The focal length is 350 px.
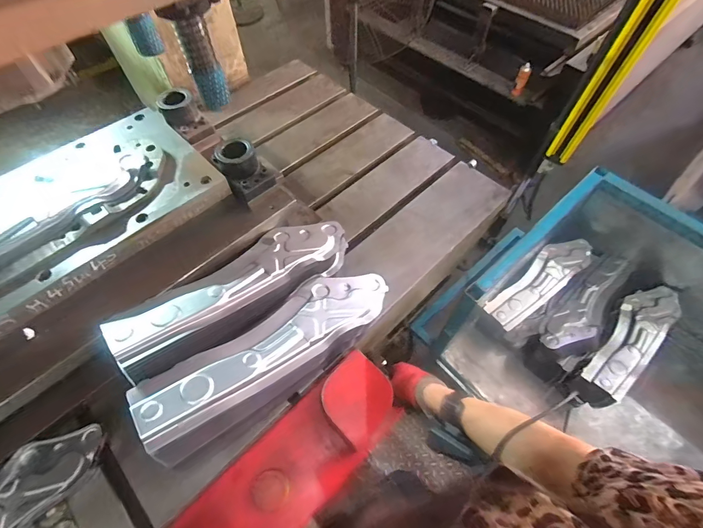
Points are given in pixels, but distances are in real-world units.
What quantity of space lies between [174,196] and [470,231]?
658mm

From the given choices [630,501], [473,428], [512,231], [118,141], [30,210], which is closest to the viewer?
[630,501]

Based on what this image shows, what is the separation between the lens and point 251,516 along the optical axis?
60.2 cm

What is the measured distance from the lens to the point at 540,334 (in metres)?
1.02

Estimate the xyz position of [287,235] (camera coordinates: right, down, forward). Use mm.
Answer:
(-129, -57, 701)

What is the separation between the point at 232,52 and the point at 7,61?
0.79 m

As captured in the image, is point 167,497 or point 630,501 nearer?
point 630,501

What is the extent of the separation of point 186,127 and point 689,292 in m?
1.48

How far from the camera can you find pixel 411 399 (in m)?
0.58

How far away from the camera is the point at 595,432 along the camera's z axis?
3.433 feet

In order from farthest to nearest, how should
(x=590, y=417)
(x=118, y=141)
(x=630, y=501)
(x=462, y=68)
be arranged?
(x=462, y=68) > (x=590, y=417) > (x=118, y=141) > (x=630, y=501)

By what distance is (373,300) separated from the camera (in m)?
0.65

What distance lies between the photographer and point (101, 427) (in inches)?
23.80

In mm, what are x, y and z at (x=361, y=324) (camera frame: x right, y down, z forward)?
(17, 107, 617)

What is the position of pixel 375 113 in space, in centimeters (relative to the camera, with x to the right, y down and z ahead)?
(7.5, -46.3, 107.4)

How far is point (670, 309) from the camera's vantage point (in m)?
1.01

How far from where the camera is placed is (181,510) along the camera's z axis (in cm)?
57.6

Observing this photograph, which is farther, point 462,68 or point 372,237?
point 462,68

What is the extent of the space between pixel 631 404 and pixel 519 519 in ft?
3.58

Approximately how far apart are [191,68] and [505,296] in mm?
996

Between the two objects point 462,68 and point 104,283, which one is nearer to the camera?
point 104,283

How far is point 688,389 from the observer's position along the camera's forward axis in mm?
1066

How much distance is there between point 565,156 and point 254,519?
99.9 centimetres
